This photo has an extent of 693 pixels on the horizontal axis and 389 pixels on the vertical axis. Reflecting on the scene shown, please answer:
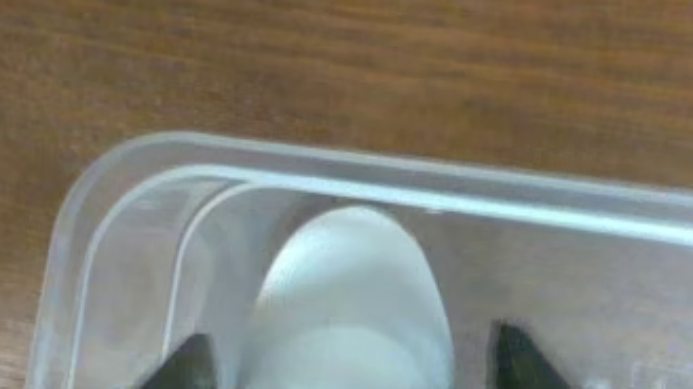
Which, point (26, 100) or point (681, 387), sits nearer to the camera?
point (681, 387)

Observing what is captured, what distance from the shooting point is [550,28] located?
19.1 centimetres

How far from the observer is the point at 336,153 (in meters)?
0.201

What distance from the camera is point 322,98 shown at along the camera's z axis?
0.201m

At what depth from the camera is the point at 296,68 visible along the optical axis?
0.202 meters

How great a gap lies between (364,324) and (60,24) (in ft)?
0.559

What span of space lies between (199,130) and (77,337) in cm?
7.4

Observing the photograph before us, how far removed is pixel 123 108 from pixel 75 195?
31mm

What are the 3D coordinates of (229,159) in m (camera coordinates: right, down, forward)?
(-0.035, -0.011, 0.206)

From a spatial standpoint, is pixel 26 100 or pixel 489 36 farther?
pixel 26 100

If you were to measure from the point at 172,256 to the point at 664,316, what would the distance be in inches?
5.47

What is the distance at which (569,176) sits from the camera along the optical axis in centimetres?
19.2

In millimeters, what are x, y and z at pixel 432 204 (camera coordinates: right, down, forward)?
(24, 2, 196)

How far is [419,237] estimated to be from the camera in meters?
0.197

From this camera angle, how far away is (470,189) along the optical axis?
19.4cm

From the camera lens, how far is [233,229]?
0.205 metres

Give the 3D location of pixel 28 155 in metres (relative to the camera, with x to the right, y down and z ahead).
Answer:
(-0.102, -0.013, 0.215)

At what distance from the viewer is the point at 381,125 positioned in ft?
0.652

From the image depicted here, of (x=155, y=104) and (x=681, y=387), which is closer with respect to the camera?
(x=681, y=387)

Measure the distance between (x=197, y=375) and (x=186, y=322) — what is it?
5.30 inches

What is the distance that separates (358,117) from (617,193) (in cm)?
7.4
